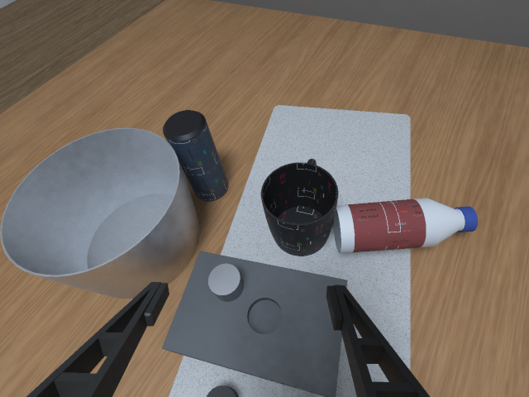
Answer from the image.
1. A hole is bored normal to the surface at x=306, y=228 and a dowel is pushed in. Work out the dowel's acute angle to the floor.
~1 deg.
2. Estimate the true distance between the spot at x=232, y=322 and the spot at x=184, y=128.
~22.5 cm.
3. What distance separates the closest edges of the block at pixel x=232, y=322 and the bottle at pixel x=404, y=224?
~3.2 cm.
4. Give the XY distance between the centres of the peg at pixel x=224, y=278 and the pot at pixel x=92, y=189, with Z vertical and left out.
~15.8 cm.
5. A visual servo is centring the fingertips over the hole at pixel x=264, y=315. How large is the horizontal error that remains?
~5.0 cm.
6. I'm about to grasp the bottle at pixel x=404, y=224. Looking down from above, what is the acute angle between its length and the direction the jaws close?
~3 deg.
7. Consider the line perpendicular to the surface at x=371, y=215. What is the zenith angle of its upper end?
~1 deg.
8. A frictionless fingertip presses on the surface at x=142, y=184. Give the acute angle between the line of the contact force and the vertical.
~82 deg.
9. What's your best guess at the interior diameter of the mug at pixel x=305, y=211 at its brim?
~8.1 cm.
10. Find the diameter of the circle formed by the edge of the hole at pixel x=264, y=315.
~3.8 cm.
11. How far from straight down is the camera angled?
~35 deg.
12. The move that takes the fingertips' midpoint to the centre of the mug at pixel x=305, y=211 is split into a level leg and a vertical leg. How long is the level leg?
~16.2 cm.
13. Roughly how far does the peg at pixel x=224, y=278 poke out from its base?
~2.4 cm.
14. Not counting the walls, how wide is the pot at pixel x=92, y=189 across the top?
~19.1 cm.
